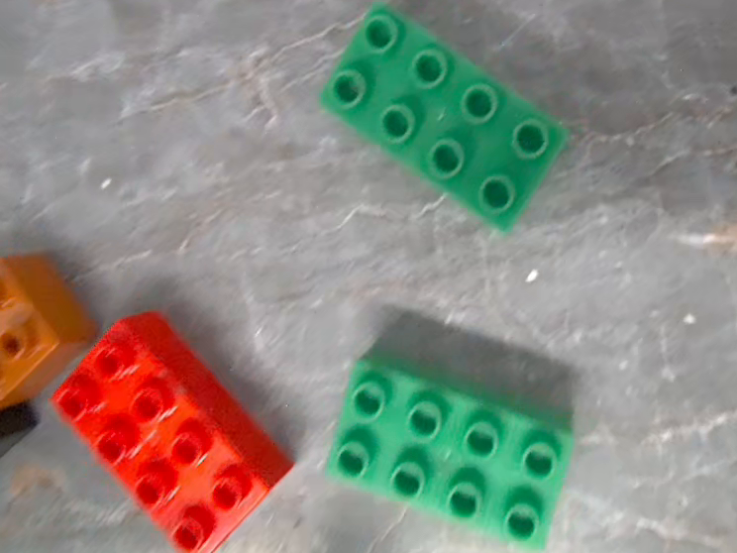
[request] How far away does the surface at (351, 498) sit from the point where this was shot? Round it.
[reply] about 21 centimeters
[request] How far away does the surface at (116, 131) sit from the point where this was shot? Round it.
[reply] about 23 centimeters
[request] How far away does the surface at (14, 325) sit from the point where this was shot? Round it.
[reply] about 21 centimeters
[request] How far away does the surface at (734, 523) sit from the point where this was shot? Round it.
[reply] about 18 centimeters
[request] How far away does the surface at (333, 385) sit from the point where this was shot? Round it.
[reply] about 21 centimeters
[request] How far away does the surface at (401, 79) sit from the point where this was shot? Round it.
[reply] about 18 centimeters
